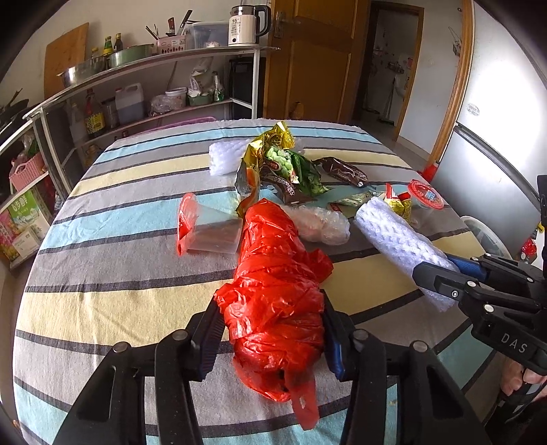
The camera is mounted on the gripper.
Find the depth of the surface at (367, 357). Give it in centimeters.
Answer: I'd estimate 6.2 cm.
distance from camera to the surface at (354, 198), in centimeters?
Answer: Approximately 20.0 cm.
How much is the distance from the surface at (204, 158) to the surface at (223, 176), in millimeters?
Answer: Just about 63 mm.
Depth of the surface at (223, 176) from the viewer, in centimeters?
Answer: Around 23.1 cm.
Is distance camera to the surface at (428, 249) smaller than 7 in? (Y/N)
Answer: Y
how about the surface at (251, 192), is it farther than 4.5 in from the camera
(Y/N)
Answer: Y
